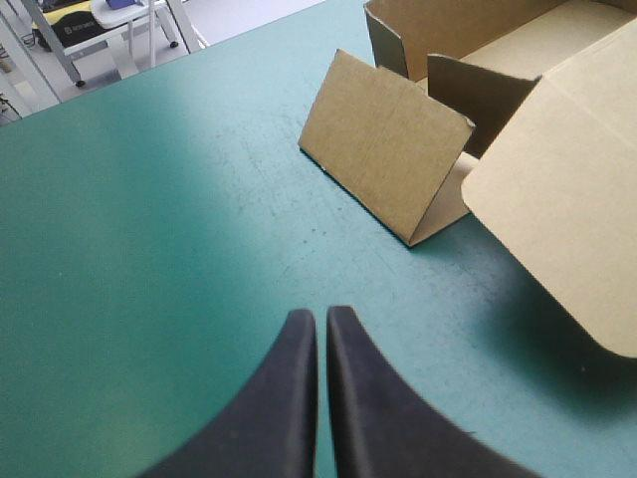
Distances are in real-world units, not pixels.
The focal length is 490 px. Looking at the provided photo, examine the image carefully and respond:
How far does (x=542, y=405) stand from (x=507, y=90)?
191mm

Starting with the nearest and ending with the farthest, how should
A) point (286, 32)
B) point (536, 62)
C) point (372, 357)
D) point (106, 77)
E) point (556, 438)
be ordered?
point (372, 357), point (556, 438), point (536, 62), point (286, 32), point (106, 77)

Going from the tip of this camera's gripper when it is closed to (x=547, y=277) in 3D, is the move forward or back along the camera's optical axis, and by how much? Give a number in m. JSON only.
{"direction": "forward", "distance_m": 0.131}

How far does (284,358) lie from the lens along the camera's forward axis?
0.299 ft

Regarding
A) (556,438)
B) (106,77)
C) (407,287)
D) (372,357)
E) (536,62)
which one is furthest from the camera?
(106,77)

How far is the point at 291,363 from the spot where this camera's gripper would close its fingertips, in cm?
3.1

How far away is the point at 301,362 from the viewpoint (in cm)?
9.0

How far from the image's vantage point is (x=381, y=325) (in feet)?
1.07

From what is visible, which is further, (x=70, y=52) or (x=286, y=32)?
(x=70, y=52)

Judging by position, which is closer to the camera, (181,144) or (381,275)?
(381,275)

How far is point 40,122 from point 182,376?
49.3cm

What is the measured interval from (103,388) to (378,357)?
312 millimetres

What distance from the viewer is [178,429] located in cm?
30.9

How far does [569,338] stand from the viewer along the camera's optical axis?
29.2 cm

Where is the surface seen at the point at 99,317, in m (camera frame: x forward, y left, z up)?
(0.392, 0.171, -0.082)

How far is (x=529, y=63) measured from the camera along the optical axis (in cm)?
49.0

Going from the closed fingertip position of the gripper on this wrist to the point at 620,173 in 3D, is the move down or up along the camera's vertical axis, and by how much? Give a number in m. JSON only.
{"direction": "up", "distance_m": 0.050}

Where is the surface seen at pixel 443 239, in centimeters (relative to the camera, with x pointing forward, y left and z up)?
(36.6, -9.5, -1.9)

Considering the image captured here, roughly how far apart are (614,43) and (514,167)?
7.3cm

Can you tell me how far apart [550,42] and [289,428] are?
0.54 m

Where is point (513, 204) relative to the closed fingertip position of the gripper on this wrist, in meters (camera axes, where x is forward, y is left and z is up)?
(0.145, -0.105, 0.037)

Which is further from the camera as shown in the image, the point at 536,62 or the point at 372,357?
the point at 536,62

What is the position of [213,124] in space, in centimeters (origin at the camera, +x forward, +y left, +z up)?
(56.2, 11.6, 10.2)

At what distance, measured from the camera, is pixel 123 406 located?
33.0cm

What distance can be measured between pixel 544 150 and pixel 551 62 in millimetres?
280

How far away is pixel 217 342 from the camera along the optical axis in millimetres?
348

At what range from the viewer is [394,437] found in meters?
0.07
